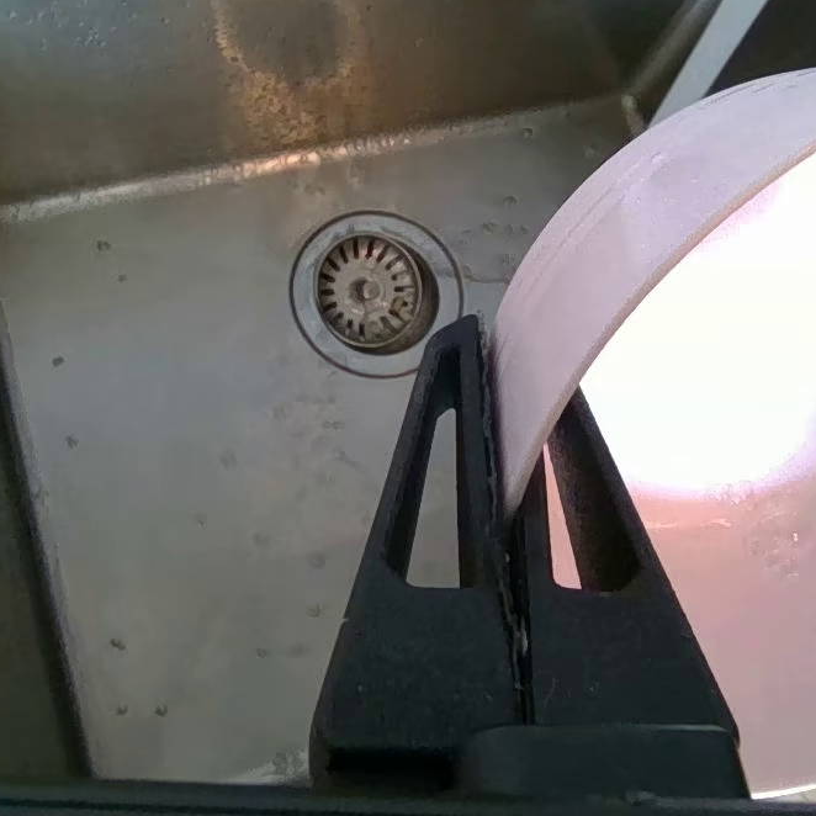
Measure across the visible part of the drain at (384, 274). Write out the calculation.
Actual size ≈ 11.7 cm
Endpoints: (320, 354), (423, 228)
Size in pixels = √((423 − 320)² + (354 − 228)²) = 163 px
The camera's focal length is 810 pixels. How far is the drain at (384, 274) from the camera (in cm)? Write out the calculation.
Depth = focal length × actual size ÷ size in pixels = 810 × 11.7 ÷ 163 = 58.1 cm
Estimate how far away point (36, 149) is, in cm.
45.9
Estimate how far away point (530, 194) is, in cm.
58.8
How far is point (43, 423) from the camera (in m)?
0.480
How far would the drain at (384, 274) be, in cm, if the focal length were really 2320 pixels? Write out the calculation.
Depth = focal length × actual size ÷ size in pixels = 2320 × 11.7 ÷ 163 = 166.5 cm
